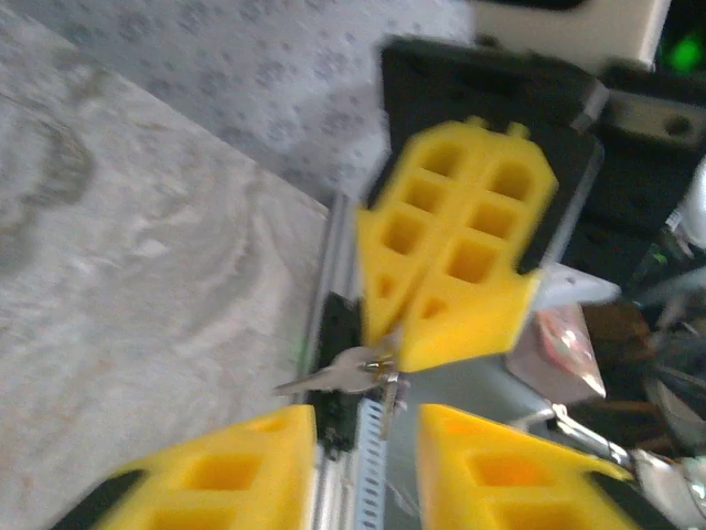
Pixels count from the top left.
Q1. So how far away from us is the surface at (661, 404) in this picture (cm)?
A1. about 227.9 cm

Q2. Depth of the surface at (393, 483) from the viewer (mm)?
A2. about 508 mm

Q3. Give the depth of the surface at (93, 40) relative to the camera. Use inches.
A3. about 22.2 in

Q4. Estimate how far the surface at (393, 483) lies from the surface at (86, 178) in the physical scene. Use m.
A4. about 0.480 m

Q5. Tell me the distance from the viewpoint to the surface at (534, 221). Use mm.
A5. about 101 mm

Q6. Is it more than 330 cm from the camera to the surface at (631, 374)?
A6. no

